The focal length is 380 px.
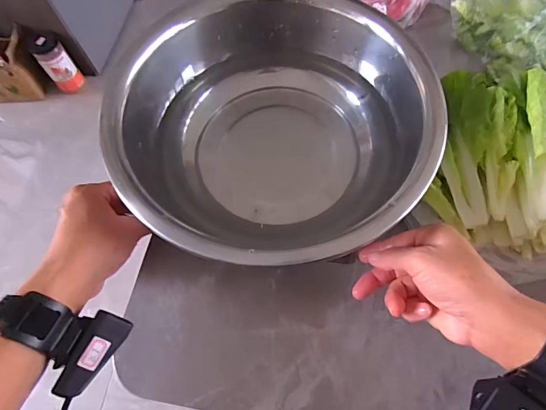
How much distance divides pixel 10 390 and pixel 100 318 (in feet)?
0.242

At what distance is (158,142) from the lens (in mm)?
427

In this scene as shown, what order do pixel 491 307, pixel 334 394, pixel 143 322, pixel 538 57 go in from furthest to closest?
pixel 538 57, pixel 143 322, pixel 334 394, pixel 491 307

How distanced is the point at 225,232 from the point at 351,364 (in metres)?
0.179

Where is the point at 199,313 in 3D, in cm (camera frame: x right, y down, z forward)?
(-7.4, 11.2, 38.8)

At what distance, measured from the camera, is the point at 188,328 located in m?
0.382

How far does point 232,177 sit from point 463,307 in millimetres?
276

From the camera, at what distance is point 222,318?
386 mm

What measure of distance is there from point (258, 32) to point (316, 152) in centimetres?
16.0

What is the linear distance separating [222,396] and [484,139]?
1.196 ft

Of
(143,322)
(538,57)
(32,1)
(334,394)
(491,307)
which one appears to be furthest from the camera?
(32,1)

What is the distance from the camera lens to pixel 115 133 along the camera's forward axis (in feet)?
1.219

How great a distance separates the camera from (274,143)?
459 millimetres

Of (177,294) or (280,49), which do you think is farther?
(280,49)

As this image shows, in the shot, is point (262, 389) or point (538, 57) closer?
point (262, 389)

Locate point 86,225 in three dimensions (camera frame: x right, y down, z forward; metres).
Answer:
(-0.163, 0.019, 0.345)

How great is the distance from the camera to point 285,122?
0.462 m

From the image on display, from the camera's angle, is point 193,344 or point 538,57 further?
point 538,57

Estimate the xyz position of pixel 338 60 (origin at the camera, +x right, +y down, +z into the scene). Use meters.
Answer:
(0.081, -0.173, 0.460)

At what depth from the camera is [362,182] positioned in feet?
1.371

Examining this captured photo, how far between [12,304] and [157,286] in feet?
0.443

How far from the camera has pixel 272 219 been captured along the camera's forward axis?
40.9 centimetres

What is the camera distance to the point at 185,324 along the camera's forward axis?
38.4cm
